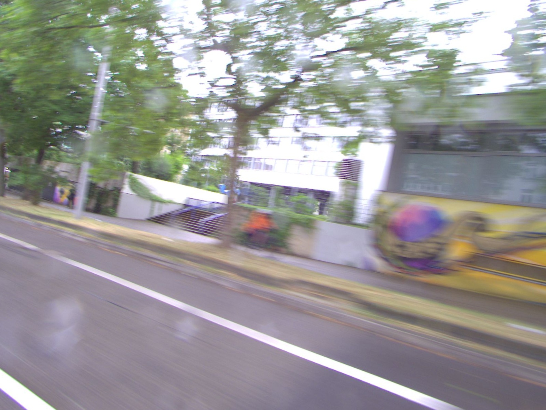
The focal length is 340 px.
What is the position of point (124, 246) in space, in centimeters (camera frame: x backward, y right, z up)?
(-922, -417, -111)

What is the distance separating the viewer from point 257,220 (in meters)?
12.7

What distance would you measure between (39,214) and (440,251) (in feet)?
50.5

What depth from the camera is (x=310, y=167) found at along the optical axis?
55.1 meters

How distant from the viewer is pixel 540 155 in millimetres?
10982

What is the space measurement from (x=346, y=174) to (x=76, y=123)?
13.6m

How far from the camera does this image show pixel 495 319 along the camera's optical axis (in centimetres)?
654

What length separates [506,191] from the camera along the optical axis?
1140cm

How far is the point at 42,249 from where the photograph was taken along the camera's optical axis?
7.93 meters

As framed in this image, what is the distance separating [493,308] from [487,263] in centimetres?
326

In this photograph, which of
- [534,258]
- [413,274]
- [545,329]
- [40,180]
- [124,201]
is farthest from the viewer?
[124,201]

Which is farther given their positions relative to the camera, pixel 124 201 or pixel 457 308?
pixel 124 201

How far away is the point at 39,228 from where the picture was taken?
1133 centimetres

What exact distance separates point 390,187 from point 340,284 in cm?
738

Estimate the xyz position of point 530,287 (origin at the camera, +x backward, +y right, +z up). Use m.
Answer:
(-10.41, 7.72, -2.40)

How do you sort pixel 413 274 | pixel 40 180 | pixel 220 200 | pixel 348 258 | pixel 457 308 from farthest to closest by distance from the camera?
pixel 220 200 > pixel 40 180 > pixel 348 258 > pixel 413 274 > pixel 457 308

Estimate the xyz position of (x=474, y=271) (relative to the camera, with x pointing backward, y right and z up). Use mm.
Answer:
(-11353, 6623, -2120)

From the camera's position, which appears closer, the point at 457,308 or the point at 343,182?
the point at 457,308

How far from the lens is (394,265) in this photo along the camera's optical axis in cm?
1293

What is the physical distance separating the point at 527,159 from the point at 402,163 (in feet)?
12.6

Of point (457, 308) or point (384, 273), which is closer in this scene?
point (457, 308)

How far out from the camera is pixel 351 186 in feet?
57.8

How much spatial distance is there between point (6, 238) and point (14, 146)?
814 inches
